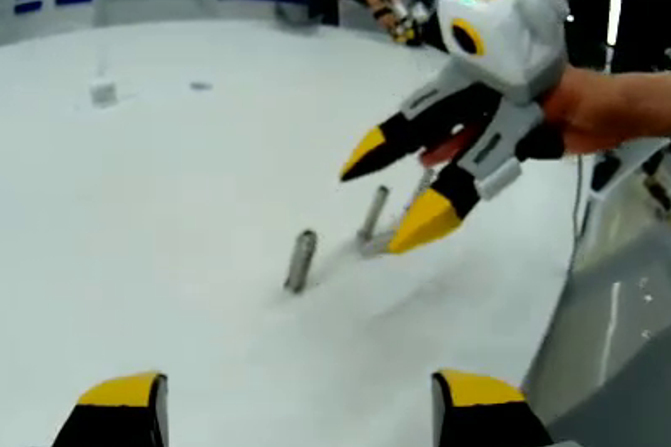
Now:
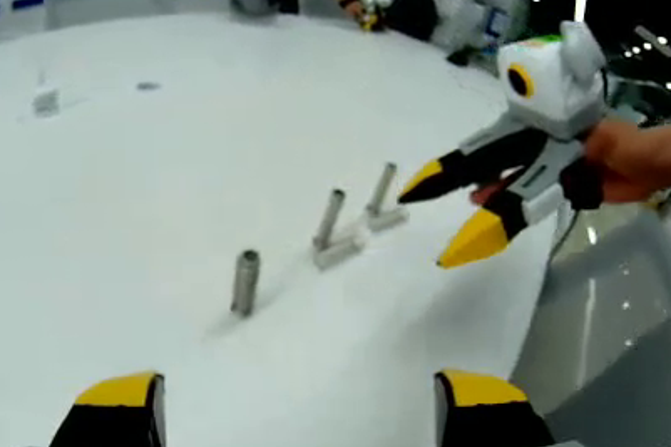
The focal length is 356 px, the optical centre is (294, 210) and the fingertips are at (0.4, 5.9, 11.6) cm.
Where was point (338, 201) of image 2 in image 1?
[382, 197]
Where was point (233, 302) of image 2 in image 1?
[287, 278]
